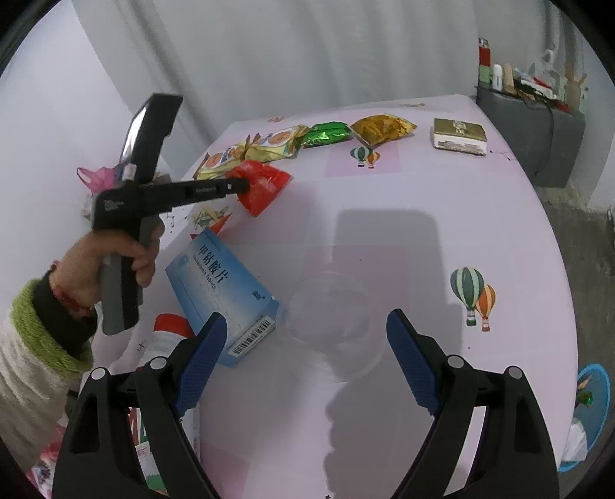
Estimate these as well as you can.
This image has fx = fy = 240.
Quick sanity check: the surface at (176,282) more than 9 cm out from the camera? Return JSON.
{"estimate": true}
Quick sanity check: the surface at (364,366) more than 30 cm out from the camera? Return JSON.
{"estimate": false}
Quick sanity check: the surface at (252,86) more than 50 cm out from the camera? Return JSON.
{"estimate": true}
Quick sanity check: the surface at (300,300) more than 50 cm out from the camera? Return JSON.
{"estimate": false}
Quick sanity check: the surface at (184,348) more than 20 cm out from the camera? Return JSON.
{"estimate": false}
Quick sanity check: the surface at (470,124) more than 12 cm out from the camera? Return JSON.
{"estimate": true}
